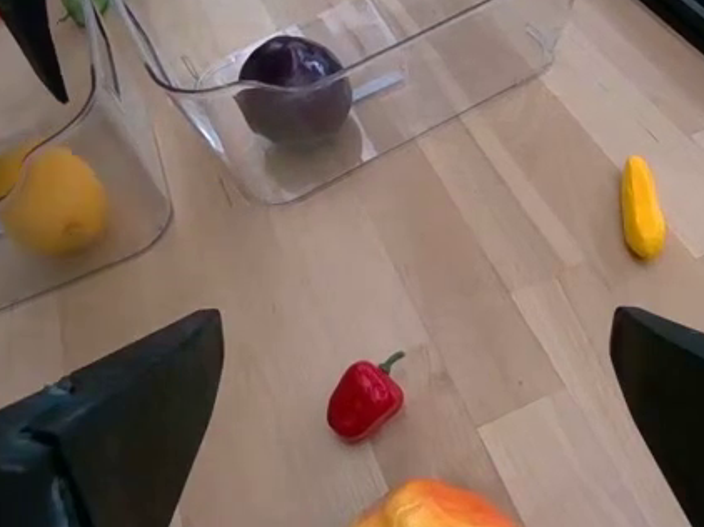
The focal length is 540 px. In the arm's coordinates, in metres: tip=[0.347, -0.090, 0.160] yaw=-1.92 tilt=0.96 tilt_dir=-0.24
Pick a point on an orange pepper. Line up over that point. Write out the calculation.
Orange pepper: pixel (434, 514)
Where the gripper would land: (440, 484)
Gap right in the picture ≈ -0.001 m
Gap up in the picture ≈ -0.020 m
Picture right, in the arm's axes = (cos(yaw), sin(yaw)) = (cos(-1.92), sin(-1.92)) = (-0.342, -0.940)
Picture up, in the arm's axes = (-sin(yaw), cos(yaw)) = (0.940, -0.342)
Move = gap right × picture right + gap up × picture up = -0.001 × (-0.342, -0.940) + (-0.020) × (0.940, -0.342) = (-0.018, 0.008) m
Target = tip + move = (0.347, -0.090) + (-0.018, 0.008) = (0.329, -0.082) m
Length of the move = √((-0.018)² + 0.008²) = 0.01970 m
Lined up already (within 0.02 m)? 0.01970 < 0.02, so yes
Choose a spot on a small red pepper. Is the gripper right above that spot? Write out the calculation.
Small red pepper: pixel (366, 399)
Where the gripper would land: (440, 484)
Gap right in the picture ≈ -0.030 m
Gap up in the picture ≈ 0.032 m
Picture right, in the arm's axes = (cos(yaw), sin(yaw)) = (cos(-1.92), sin(-1.92)) = (-0.342, -0.940)
Picture up, in the arm's axes = (-sin(yaw), cos(yaw)) = (0.940, -0.342)
Move = gap right × picture right + gap up × picture up = -0.030 × (-0.342, -0.940) + 0.032 × (0.940, -0.342) = (0.040, 0.017) m
Target = tip + move = (0.347, -0.090) + (0.040, 0.017) = (0.387, -0.073) m
Length of the move = √(0.040² + 0.017²) = 0.043 m
Lined up (within 0.02 m)? 0.043 ≥ 0.02, so no
